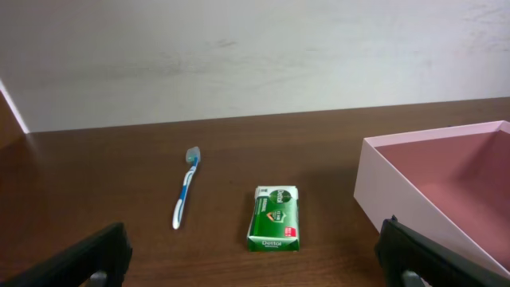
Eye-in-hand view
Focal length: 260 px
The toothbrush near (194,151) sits 393 mm from the gripper's fingertips.
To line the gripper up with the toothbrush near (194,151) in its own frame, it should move 113 mm left and 148 mm down.
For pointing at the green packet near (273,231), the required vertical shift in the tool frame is down.
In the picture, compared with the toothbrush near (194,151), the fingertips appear lower.
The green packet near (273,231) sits 196 mm from the gripper's fingertips.
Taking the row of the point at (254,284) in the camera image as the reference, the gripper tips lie above it.
